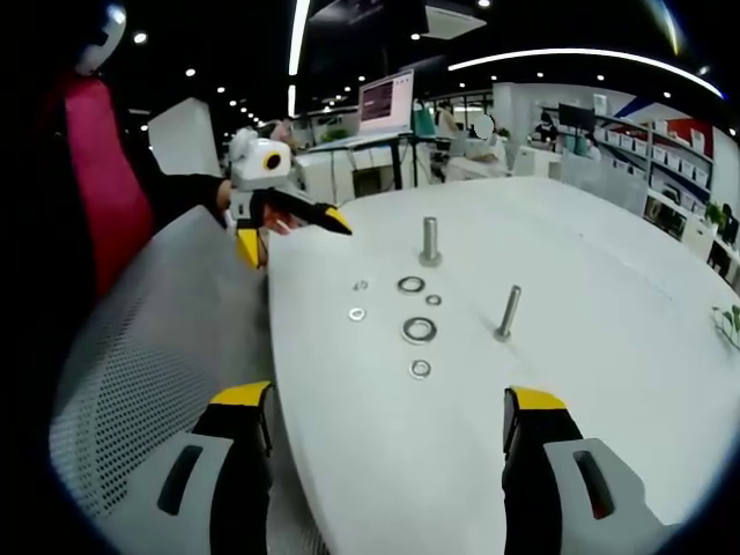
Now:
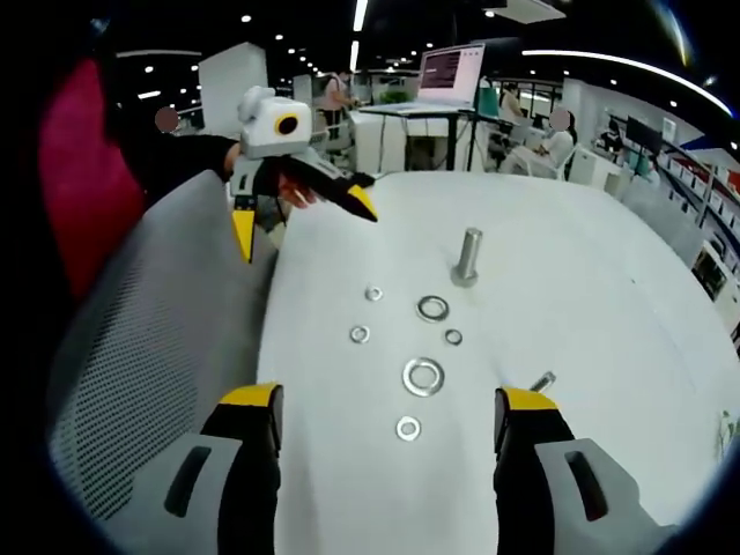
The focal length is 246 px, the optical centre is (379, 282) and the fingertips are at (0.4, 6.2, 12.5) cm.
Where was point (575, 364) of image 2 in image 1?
[545, 303]
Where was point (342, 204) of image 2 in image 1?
[322, 224]
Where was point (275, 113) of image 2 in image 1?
[263, 152]
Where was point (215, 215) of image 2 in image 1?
[212, 242]
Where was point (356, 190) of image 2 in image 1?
[331, 211]
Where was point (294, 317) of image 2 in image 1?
[296, 315]
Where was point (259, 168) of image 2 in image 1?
[251, 199]
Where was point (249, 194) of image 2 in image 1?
[248, 218]
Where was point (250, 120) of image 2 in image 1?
[240, 159]
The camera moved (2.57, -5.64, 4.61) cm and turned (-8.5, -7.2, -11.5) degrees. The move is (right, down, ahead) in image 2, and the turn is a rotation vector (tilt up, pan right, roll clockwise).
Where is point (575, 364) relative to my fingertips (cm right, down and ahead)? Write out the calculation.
In image 1: (545, 303)
Lens distortion: too large to triangulate
Depth by eye ≈ 18.4 cm
Right of the camera ≈ 20.4 cm
Down from the camera ≈ 8.5 cm
From the fingertips = (right, down, depth) - fingertips = (20.4, 8.5, 18.4) - (0.4, 6.2, 12.5) = (20.0, 2.3, 5.9) cm
Between the fingers? no
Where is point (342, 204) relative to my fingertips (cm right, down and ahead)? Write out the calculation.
In image 1: (322, 224)
Lens distortion: small
Without the rotation = (322, 224) rotated by (8.5, 7.2, 11.5) degrees = (368, 178)
Shift in x = 368 - 342 = 26 px
Pixels from centre = 368 - 379 = -11 px
Depth = (focal length × move right - pixels from centre × move ahead) / shift = (246 × 2.57 - (-11) × 4.61) / 26 = (632.22 - (-50.71)) / 26 = 682.93 / 26 = 26.3 cm
Right of the camera ≈ -4.0 cm
Down from the camera ≈ -8.8 cm
From the fingertips = (right, down, depth) - fingertips = (-4.0, -8.8, 26.3) - (0.4, 6.2, 12.5) = (-4.4, -15.0, 13.8) cm
Between the fingers? no
